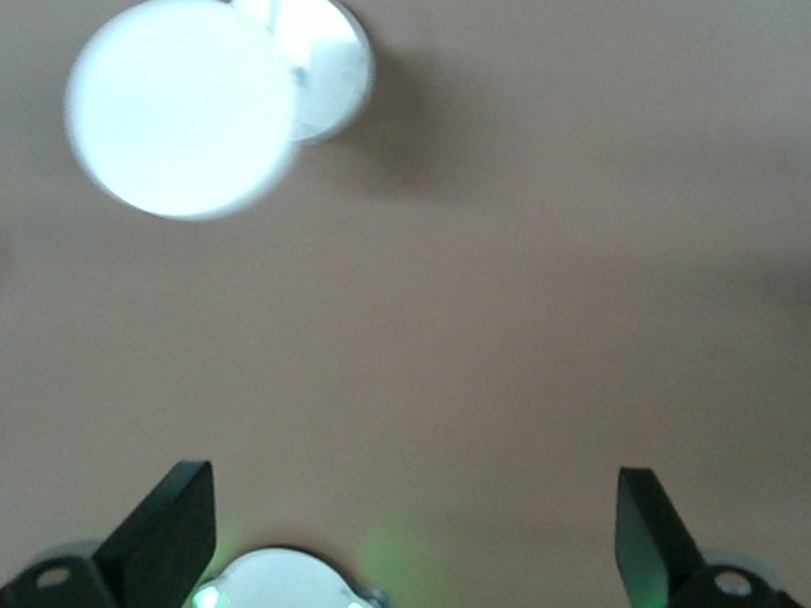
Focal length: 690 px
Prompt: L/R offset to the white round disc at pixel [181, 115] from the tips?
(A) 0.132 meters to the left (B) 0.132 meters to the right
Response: A

